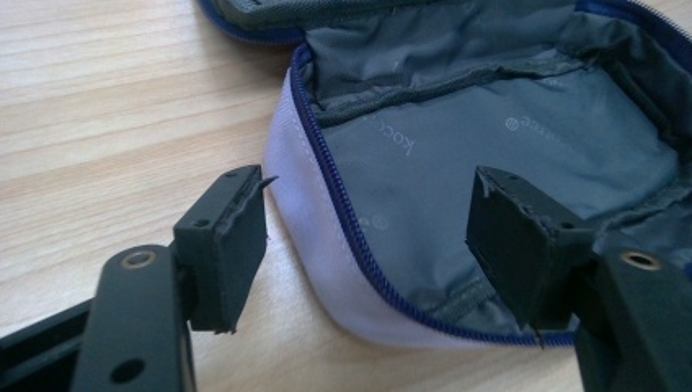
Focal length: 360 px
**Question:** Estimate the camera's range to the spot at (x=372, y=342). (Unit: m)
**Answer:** It's about 0.129 metres away.

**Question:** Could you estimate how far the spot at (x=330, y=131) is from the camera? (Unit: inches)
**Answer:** The spot at (x=330, y=131) sits about 6.1 inches away.

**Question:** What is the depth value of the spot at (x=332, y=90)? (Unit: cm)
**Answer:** I'd estimate 15.8 centimetres.

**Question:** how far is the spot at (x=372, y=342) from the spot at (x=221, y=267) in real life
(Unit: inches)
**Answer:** Approximately 3.1 inches.

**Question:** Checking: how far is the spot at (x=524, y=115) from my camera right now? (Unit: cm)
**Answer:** Roughly 18.3 centimetres from the viewpoint.

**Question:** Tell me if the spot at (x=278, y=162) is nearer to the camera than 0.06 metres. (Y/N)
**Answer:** N

